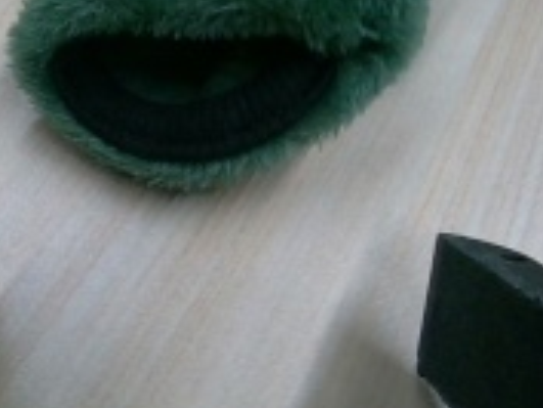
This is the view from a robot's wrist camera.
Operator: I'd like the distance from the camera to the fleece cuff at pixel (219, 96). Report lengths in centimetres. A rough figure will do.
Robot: About 11 centimetres.
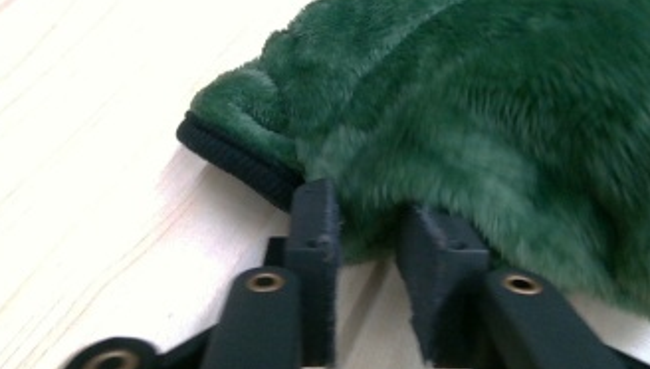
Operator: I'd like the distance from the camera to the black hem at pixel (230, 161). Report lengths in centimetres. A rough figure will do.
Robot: About 12 centimetres.
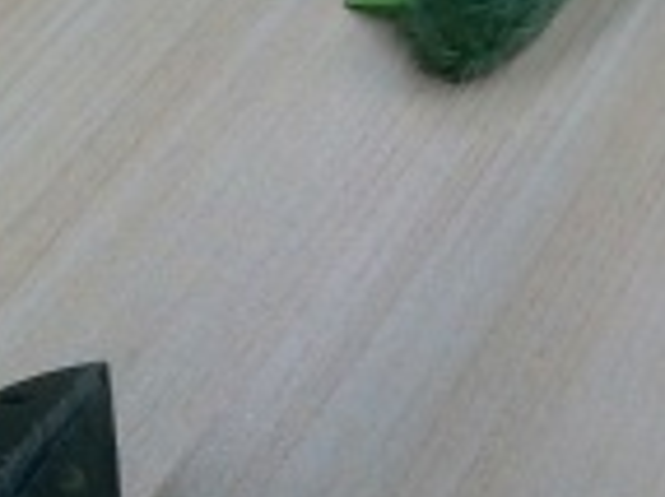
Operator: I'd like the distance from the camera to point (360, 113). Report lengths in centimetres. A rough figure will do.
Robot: About 14 centimetres.
